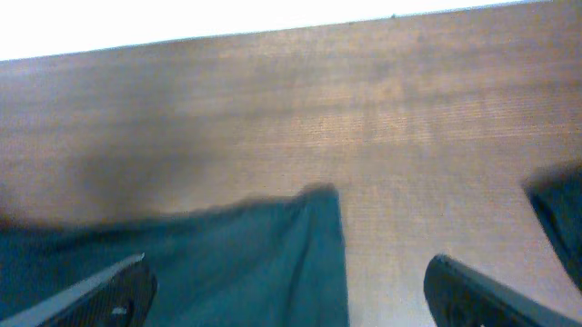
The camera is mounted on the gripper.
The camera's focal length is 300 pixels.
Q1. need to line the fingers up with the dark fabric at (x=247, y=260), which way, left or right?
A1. Confirmed: left.

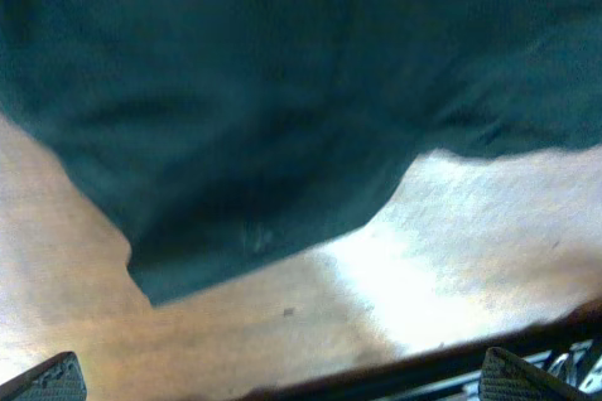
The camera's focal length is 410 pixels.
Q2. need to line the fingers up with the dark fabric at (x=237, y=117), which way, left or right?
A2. Confirmed: left.

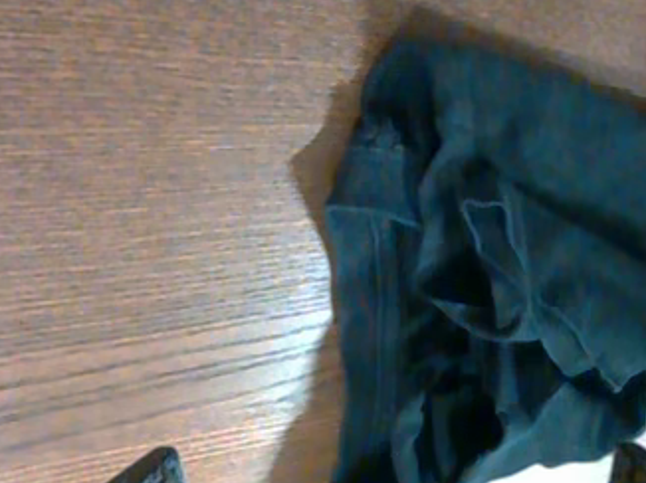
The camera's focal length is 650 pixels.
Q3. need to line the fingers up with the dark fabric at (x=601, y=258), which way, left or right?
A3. Confirmed: right.

